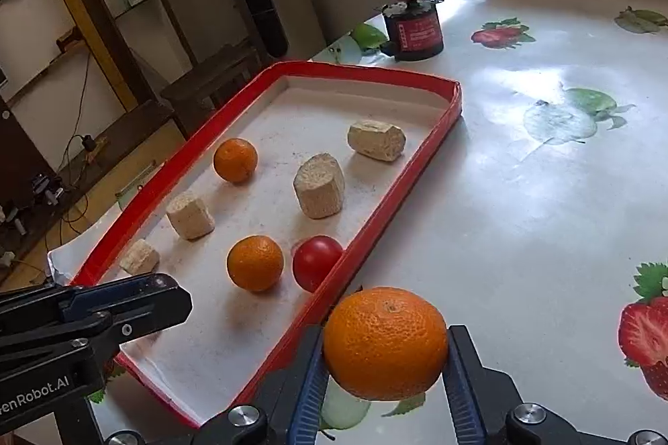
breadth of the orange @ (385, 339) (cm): 3.4
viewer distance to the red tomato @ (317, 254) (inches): 8.9
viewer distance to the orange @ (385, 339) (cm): 10.4
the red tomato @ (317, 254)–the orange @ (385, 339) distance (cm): 12.7
